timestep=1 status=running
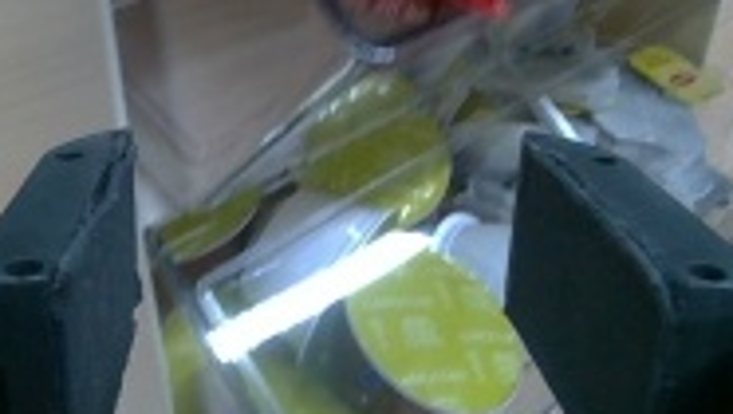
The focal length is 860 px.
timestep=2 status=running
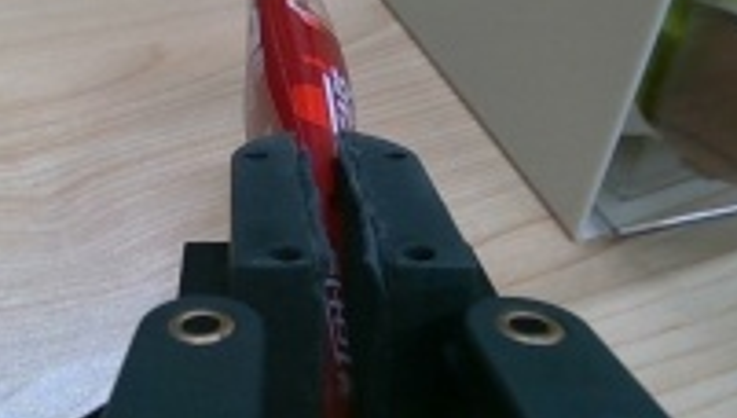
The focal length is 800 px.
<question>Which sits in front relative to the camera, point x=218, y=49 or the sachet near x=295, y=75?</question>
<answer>The sachet near x=295, y=75 sits closer.</answer>
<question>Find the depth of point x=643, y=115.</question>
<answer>About 8.7 inches from the camera.</answer>
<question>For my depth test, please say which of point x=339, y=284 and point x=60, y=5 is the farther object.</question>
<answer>Point x=60, y=5 is further away.</answer>
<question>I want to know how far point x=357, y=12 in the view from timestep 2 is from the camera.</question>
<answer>Roughly 10.9 inches from the viewpoint.</answer>
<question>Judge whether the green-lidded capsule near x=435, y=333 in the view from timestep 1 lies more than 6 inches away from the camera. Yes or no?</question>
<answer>Yes.</answer>
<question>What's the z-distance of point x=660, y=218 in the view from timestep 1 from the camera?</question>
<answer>Its depth is about 3.4 inches.</answer>
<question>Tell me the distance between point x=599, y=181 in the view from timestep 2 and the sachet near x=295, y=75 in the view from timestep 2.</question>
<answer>Roughly 4.6 inches in a straight line.</answer>
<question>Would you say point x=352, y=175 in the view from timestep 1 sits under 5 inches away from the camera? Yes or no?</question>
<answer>No.</answer>
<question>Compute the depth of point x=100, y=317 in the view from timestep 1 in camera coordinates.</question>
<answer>Maybe 3.2 inches.</answer>
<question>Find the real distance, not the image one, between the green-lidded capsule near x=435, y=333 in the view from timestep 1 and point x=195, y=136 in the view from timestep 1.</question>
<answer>approx 3.6 inches</answer>
